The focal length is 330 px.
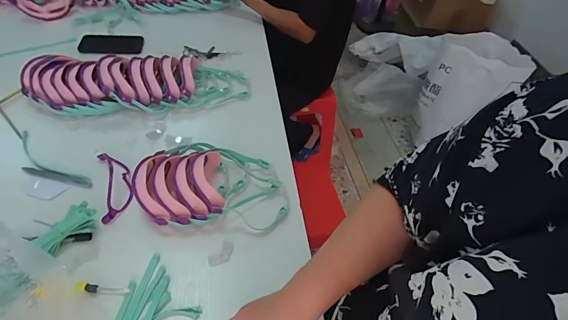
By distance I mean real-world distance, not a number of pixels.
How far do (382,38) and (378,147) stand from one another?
0.785 meters

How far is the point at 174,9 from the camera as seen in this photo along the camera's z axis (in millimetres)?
1061

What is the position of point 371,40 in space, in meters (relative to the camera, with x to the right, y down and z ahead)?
(0.565, -0.766, 2.150)

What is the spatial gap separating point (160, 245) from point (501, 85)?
1556 millimetres

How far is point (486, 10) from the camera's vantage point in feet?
6.659

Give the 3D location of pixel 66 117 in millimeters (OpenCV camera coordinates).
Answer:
(-479, -93, 733)

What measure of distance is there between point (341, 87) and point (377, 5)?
42.58 inches

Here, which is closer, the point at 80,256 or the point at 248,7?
the point at 80,256

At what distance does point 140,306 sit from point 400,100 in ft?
5.817

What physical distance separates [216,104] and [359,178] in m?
1.039

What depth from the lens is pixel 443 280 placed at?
0.761 ft

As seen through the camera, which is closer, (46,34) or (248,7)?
(46,34)

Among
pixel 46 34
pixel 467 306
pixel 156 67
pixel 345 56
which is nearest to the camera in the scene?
pixel 467 306

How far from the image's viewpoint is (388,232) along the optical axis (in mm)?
396

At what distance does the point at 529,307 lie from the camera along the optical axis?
18.0 centimetres

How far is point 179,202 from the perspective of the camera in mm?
578

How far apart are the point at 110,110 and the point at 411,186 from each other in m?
0.669

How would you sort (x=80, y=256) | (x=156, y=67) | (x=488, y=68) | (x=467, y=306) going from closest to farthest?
(x=467, y=306) → (x=80, y=256) → (x=156, y=67) → (x=488, y=68)

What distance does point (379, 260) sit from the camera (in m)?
0.396

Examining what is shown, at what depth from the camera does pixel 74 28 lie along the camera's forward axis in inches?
37.39

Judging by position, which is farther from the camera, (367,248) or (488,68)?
(488,68)

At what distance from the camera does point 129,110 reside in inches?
29.67

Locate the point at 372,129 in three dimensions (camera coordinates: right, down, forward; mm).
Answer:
(500, -170, 1883)
